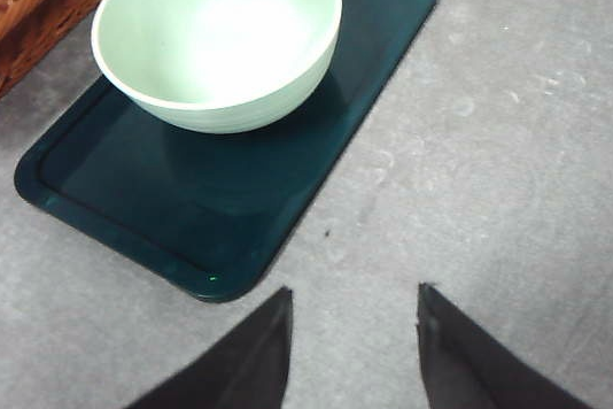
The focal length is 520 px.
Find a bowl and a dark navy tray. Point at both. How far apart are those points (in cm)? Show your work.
Bowl: pixel (214, 32), depth ≈ 32.5 cm
Dark navy tray: pixel (201, 207), depth ≈ 28.5 cm
Offset across the image ≈ 10.7 cm
Depth offset = 32.5 - 28.5 = 4.0 cm
Straight-line distance = sqrt(offset across the image^2 + depth offset^2) = sqrt(10.7^2 + 4.0^2) = 11.4 cm
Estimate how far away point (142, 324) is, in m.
0.259
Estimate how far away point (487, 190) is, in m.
0.289
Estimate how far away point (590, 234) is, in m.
0.274
